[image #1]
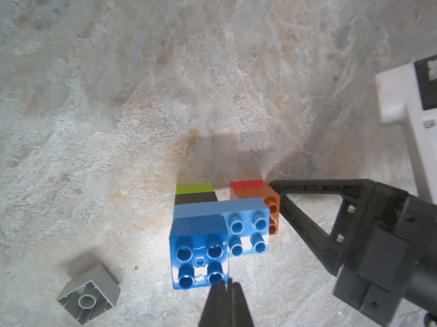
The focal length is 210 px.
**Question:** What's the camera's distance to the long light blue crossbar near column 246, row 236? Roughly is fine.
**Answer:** Around 0.14 meters.

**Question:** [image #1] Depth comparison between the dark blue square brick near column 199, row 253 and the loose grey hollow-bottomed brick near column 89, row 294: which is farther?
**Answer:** It's the loose grey hollow-bottomed brick.

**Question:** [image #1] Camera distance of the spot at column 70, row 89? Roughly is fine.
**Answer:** Its depth is about 0.16 meters.

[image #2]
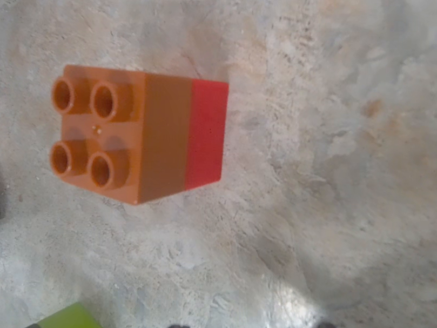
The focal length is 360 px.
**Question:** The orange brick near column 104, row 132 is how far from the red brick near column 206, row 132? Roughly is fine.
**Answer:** Somewhere around 0.03 meters.

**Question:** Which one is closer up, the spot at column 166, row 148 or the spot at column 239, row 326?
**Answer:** That's the spot at column 166, row 148.

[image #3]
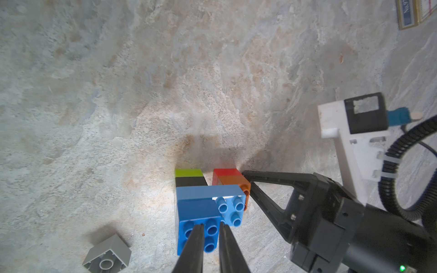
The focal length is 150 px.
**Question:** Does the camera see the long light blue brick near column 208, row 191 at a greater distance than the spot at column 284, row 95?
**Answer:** no

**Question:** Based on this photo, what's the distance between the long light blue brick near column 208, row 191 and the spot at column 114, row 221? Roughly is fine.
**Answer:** About 0.12 meters.

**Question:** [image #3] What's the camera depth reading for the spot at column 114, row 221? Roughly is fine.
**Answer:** 0.17 meters from the camera.

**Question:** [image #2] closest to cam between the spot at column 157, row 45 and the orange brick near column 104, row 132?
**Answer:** Going with the orange brick near column 104, row 132.

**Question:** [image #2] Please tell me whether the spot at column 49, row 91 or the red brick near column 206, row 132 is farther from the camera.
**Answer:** I think the spot at column 49, row 91.

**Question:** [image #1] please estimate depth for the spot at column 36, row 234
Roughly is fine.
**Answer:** 0.18 meters or so.

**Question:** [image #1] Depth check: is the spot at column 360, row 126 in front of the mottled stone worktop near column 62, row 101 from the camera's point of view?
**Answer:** no

